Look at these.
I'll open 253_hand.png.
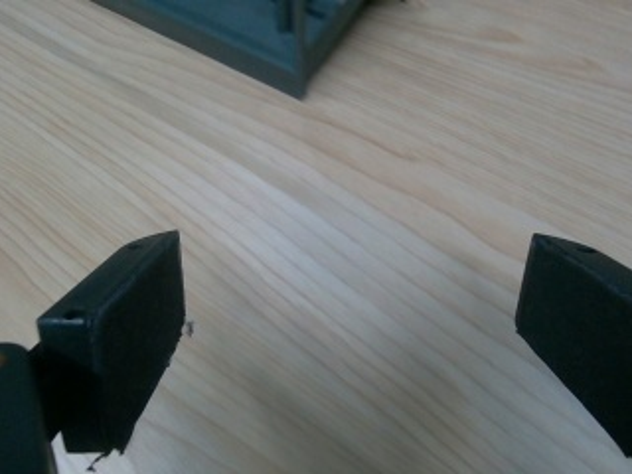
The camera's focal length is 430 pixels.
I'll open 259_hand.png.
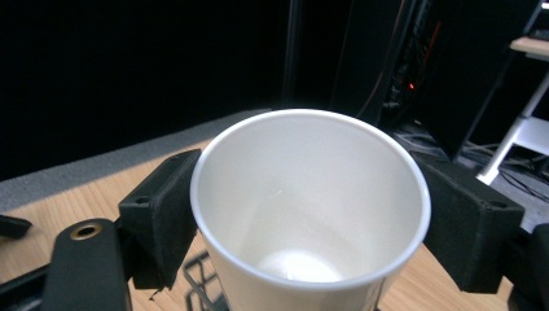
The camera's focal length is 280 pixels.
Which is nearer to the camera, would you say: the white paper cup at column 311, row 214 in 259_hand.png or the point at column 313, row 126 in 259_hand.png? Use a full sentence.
Comparing how far the white paper cup at column 311, row 214 in 259_hand.png and the point at column 313, row 126 in 259_hand.png are from the camera, the nearer is the point at column 313, row 126 in 259_hand.png.

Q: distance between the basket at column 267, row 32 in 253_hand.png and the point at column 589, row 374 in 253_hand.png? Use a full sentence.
Between the basket at column 267, row 32 in 253_hand.png and the point at column 589, row 374 in 253_hand.png, the distance is 170 millimetres.

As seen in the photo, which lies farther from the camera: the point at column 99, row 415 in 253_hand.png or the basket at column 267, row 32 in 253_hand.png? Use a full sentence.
Out of the point at column 99, row 415 in 253_hand.png and the basket at column 267, row 32 in 253_hand.png, the one further from the camera is the basket at column 267, row 32 in 253_hand.png.

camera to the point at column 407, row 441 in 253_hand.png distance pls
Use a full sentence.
The distance from the camera to the point at column 407, row 441 in 253_hand.png is 114 millimetres.

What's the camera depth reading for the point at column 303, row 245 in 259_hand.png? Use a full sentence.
As far as I can tell, the point at column 303, row 245 in 259_hand.png is 149 millimetres from the camera.

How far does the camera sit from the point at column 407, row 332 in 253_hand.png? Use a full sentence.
From the lens, the point at column 407, row 332 in 253_hand.png is about 130 millimetres away.

